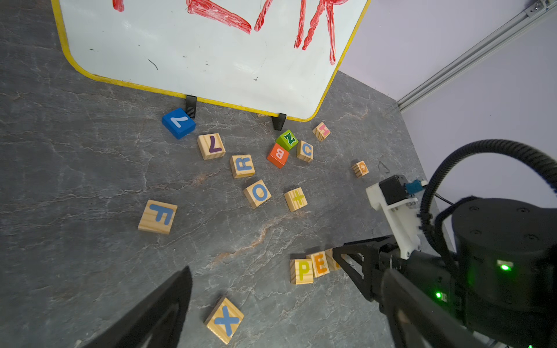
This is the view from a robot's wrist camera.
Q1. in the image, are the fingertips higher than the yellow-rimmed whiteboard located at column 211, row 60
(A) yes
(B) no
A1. B

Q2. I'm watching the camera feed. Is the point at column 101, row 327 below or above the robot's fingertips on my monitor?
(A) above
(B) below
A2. B

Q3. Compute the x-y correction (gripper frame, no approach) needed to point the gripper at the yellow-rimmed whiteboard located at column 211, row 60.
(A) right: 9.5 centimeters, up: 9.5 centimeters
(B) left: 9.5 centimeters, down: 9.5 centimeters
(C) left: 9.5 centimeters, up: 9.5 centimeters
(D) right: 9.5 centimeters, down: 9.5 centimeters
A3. C

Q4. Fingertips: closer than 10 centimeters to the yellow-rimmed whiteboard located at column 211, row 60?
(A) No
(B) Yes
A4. A

